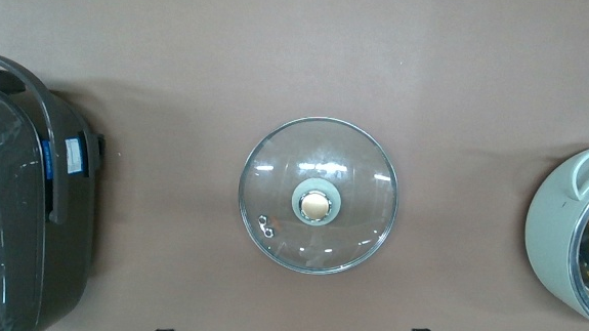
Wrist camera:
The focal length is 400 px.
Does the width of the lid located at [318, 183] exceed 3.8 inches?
yes

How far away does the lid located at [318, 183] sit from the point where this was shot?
approximately 563 millimeters

